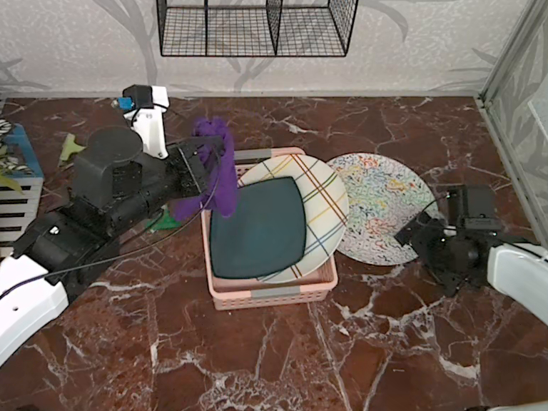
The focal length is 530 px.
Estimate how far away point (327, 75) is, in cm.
124.0
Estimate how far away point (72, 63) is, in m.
1.206
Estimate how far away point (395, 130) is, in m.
1.170
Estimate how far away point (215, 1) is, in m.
1.094
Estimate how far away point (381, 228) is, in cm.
100.0
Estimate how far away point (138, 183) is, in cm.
55.2
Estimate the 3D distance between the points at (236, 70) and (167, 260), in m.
0.479
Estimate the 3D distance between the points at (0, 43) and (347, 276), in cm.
87.5
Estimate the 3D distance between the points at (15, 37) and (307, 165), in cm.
68.7
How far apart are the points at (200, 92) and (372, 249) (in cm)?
53.7
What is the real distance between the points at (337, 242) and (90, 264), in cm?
50.8
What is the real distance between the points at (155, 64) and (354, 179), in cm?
51.1
